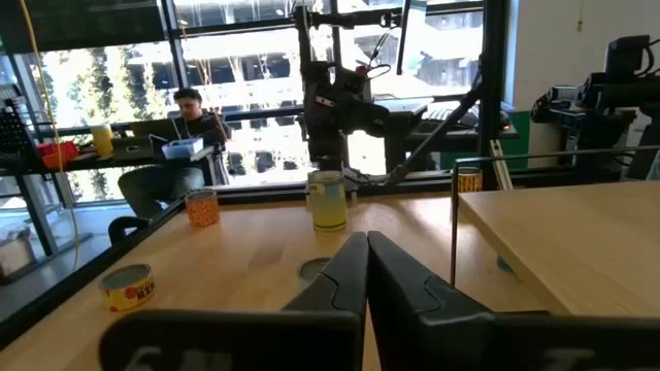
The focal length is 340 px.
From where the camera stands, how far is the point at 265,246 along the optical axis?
1.922 ft

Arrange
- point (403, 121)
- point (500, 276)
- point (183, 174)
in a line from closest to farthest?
point (500, 276) → point (403, 121) → point (183, 174)

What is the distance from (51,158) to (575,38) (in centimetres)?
319.7

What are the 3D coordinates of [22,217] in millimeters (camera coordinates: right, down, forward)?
(-2585, 242, 2745)

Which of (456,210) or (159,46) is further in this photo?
(159,46)

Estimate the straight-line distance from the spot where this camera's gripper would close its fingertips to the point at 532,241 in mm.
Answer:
161

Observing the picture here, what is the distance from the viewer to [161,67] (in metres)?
2.608

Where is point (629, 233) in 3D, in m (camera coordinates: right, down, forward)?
(0.192, 0.029, 0.214)

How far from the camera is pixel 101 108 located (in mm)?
2747

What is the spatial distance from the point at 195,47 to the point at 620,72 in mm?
2620

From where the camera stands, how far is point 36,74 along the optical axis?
254.9 cm

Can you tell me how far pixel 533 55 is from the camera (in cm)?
218.3

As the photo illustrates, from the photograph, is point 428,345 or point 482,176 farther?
point 482,176

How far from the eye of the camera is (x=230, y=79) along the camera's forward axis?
261.0 cm

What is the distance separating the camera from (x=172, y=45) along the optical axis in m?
2.551

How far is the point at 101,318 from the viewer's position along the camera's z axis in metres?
0.426

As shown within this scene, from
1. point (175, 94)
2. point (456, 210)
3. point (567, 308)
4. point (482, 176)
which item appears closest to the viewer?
point (567, 308)

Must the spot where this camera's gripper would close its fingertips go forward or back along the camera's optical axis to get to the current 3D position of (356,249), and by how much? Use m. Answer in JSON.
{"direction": "back", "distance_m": 0.020}

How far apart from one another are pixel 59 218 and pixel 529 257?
146.46 inches

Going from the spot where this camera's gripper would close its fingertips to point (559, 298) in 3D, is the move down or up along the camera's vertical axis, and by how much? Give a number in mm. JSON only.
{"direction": "down", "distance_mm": 35}

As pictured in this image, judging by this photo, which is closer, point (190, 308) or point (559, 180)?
point (190, 308)

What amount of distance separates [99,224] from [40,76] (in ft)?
4.008

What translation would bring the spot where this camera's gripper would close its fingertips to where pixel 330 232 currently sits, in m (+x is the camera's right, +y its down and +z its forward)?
(-0.014, 0.061, 0.508)

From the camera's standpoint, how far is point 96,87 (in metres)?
2.693

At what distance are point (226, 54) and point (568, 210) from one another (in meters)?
2.719

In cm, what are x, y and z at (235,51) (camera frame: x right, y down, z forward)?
(-74.5, -105.7, 254.3)

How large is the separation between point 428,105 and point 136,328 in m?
1.262
